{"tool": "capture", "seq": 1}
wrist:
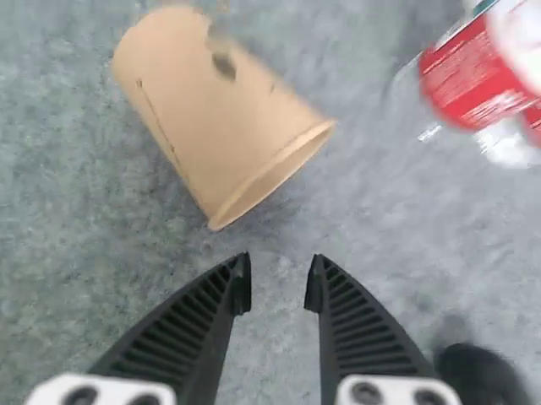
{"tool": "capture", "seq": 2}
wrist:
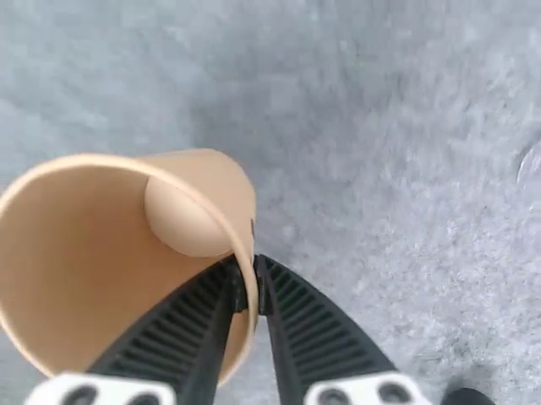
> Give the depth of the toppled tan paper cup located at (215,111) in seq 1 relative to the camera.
Approximately 151 millimetres.
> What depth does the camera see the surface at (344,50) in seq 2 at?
Approximately 247 millimetres.
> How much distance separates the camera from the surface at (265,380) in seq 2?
Approximately 260 millimetres.
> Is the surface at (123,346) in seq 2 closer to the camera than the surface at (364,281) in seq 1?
Yes.
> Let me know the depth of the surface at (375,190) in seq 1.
Approximately 248 millimetres.
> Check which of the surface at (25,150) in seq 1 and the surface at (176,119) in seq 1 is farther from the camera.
The surface at (25,150) in seq 1.
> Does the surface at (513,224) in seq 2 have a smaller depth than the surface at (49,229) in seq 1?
No.
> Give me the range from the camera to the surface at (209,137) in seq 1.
Approximately 152 millimetres.
